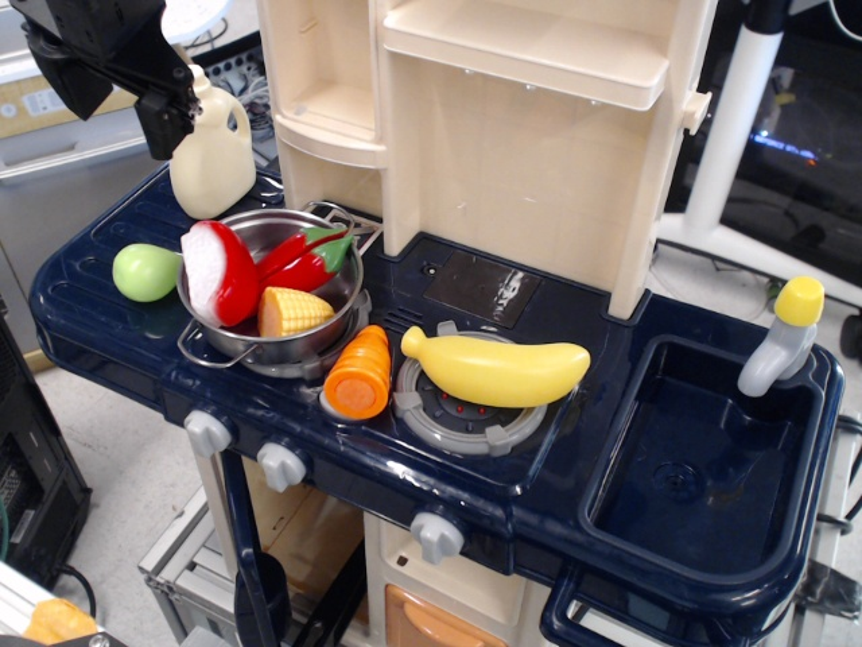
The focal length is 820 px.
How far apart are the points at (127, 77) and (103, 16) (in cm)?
4.2
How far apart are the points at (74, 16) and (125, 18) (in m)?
0.024
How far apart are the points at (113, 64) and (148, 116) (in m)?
0.029
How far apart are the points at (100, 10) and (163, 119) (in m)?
0.058
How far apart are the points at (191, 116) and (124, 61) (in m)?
0.039
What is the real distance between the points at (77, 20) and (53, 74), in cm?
6.1
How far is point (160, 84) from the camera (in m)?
0.386
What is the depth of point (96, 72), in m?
0.413
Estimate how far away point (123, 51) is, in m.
0.390
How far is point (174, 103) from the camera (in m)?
0.402
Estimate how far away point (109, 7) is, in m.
0.368
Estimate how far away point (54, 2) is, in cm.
34.8
